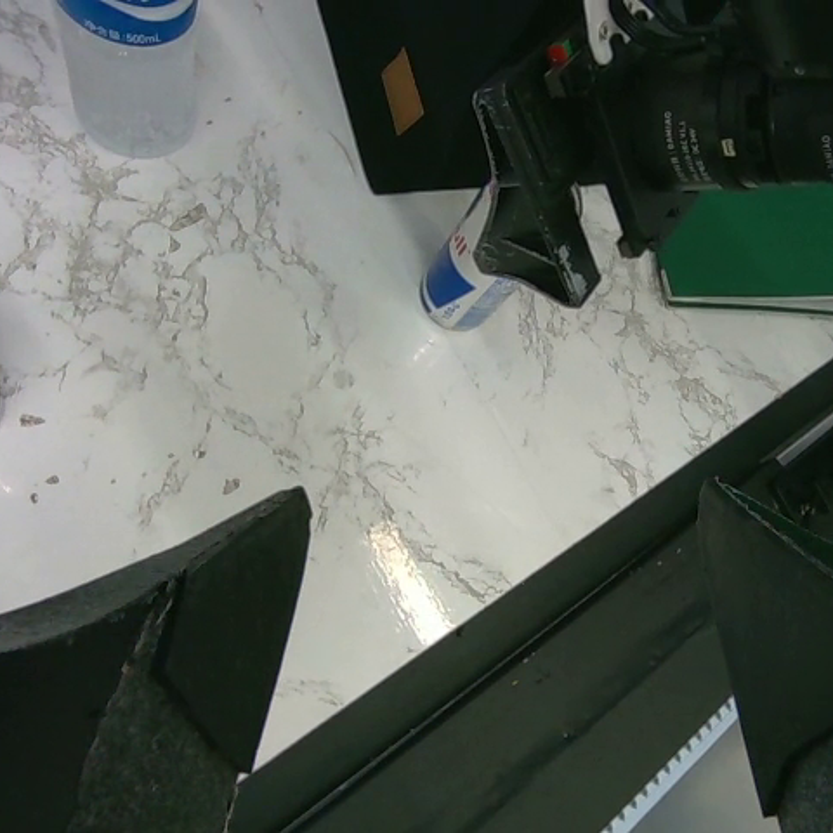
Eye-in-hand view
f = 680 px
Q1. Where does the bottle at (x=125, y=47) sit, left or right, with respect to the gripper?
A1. left

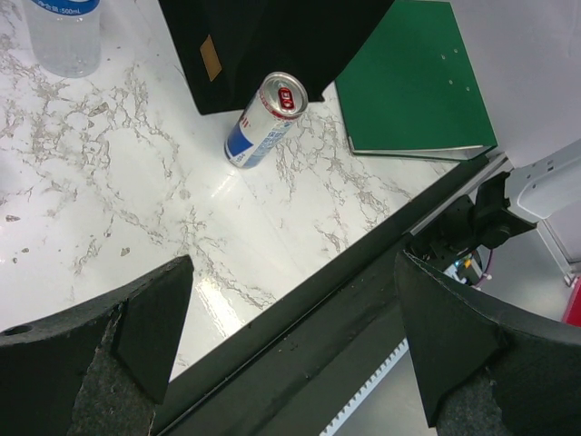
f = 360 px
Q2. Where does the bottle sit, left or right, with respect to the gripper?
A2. left

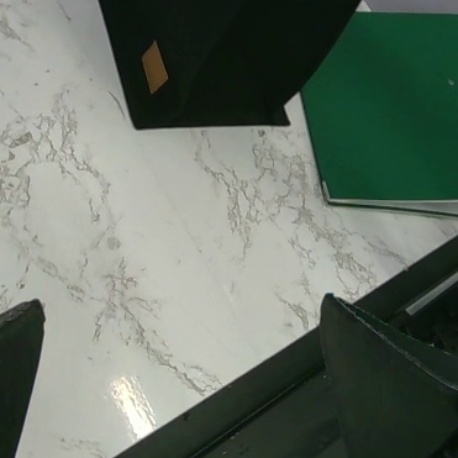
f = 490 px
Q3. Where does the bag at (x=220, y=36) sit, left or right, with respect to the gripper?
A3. right

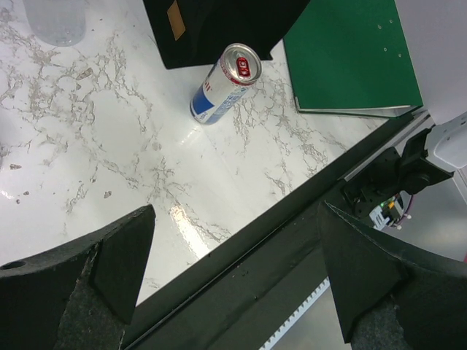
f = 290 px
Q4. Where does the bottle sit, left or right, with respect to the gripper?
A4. left

